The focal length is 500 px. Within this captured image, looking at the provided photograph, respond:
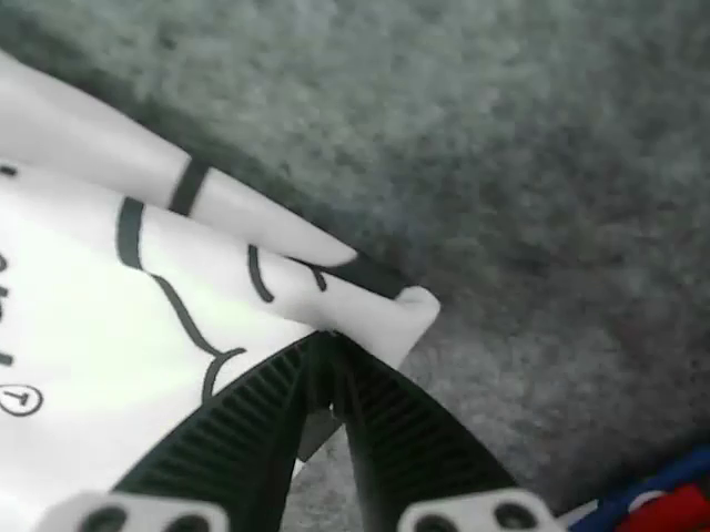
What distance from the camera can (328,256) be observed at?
11.1 centimetres

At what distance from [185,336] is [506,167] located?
84 mm

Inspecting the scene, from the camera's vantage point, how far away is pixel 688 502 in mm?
122

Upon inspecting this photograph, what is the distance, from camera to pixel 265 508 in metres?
0.086

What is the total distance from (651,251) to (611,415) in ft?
0.157

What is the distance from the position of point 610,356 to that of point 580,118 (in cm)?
6.1

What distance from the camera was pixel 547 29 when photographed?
0.096m

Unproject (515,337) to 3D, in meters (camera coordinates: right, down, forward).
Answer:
(0.037, 0.018, 0.125)

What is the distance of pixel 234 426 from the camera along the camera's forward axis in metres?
0.095

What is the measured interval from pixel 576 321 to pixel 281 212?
76mm

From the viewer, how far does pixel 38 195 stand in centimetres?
10.3

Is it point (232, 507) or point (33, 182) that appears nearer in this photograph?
point (232, 507)

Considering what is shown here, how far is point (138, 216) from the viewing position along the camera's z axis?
4.13 inches

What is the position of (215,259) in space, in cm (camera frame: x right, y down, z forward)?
(-3.3, -0.1, 10.9)

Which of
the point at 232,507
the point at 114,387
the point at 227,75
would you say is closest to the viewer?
the point at 232,507

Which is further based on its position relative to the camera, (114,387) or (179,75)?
(114,387)

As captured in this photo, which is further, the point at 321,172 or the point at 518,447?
the point at 518,447

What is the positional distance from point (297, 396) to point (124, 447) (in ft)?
0.202

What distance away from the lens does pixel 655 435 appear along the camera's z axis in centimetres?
13.7

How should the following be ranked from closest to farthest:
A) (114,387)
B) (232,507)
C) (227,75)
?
(232,507) < (227,75) < (114,387)

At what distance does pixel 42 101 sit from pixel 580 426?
5.86 inches

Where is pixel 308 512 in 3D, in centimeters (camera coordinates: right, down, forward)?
(-1.8, 7.6, 15.5)

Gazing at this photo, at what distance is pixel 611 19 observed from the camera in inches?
3.75
